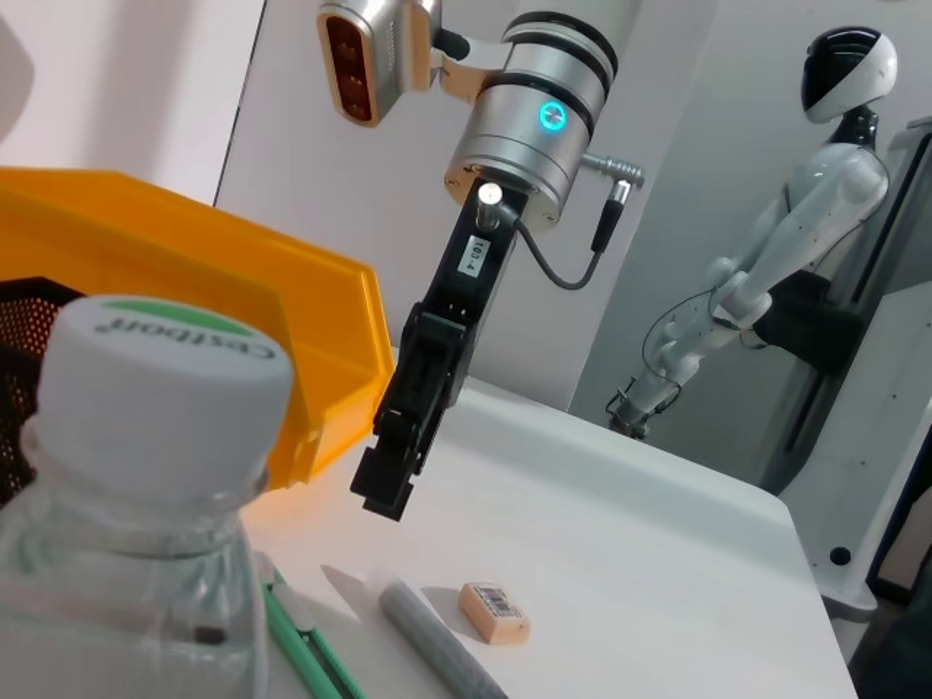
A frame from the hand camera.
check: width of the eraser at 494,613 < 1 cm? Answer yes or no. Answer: no
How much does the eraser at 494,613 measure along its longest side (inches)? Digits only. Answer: 1.4
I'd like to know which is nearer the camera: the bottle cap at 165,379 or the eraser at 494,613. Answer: bottle cap
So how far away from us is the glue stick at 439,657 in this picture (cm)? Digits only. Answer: 37.5
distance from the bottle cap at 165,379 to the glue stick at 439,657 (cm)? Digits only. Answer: 29.6
